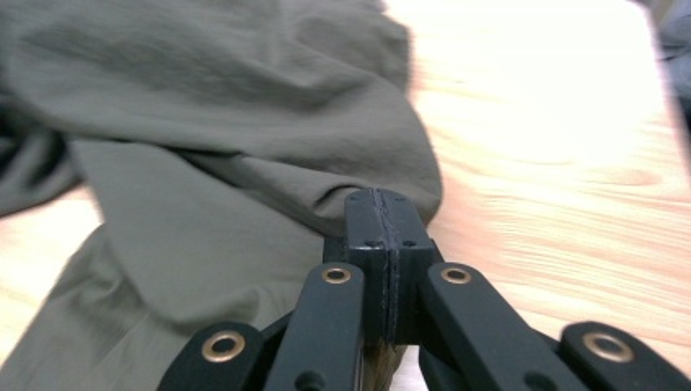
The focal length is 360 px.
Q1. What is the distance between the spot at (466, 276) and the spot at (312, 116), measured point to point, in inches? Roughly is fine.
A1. Roughly 6 inches.

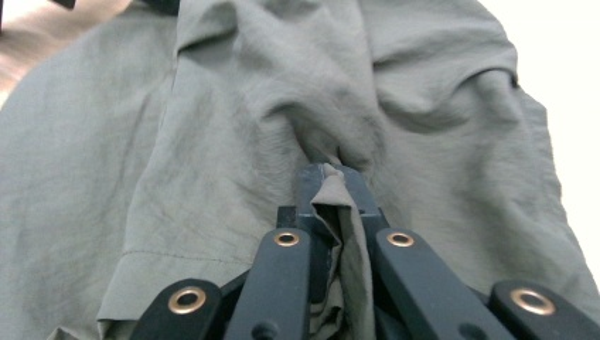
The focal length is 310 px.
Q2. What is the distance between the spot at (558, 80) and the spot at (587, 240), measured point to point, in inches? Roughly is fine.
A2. Roughly 4 inches.

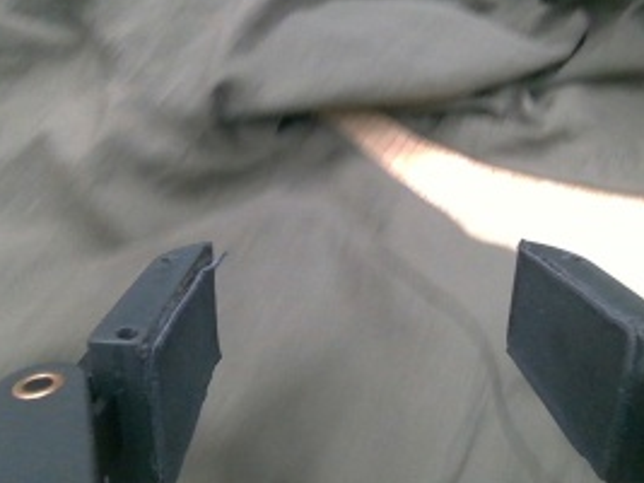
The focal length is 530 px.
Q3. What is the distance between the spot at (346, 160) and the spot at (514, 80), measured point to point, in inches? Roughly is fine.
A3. Roughly 4 inches.

